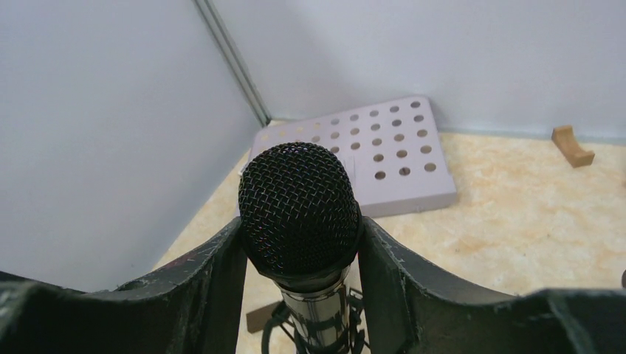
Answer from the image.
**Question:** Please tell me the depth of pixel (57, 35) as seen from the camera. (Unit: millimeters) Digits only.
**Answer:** 524

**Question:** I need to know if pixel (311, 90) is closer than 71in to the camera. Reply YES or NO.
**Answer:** YES

